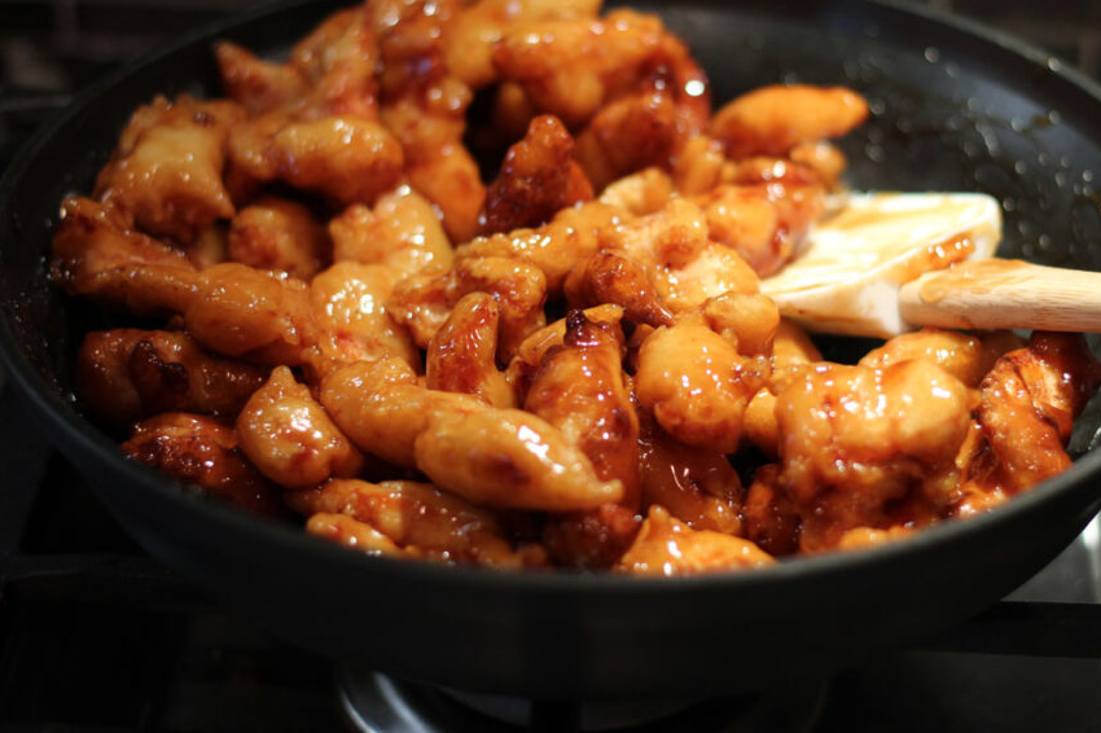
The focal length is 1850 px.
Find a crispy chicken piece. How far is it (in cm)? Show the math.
Position in the image: (180, 289)
Endpoints: (53, 238), (314, 339)
Span in the image = √((314 − 53)² + (339 − 238)²) = 280 px
Physical span ≈ 6.3 cm
Distance = focal length × physical span / span in the image = 1850 × 6.3 / 280 = 41.6 cm
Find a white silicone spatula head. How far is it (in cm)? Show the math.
Position in the image: (880, 255)
Endpoints: (779, 308), (994, 200)
Span in the image = √((994 − 779)² + (308 − 200)²) = 241 px
Physical span ≈ 5.8 cm
Distance = focal length × physical span / span in the image = 1850 × 5.8 / 241 = 44.5 cm
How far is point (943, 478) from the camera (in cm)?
37.4
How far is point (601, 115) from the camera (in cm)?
47.6
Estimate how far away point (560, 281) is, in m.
0.434
